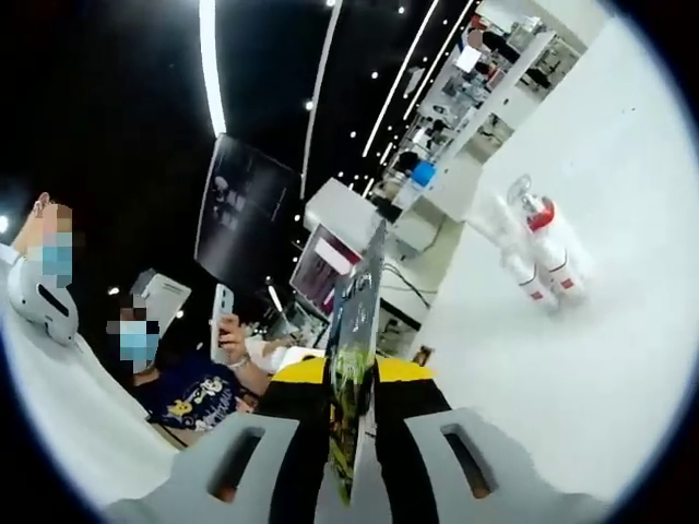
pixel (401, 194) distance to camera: 3431 millimeters
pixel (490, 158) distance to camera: 875 millimeters
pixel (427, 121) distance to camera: 4792 millimeters
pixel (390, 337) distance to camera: 2370 millimeters
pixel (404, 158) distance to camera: 4438 millimeters
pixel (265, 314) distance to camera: 4838 millimeters
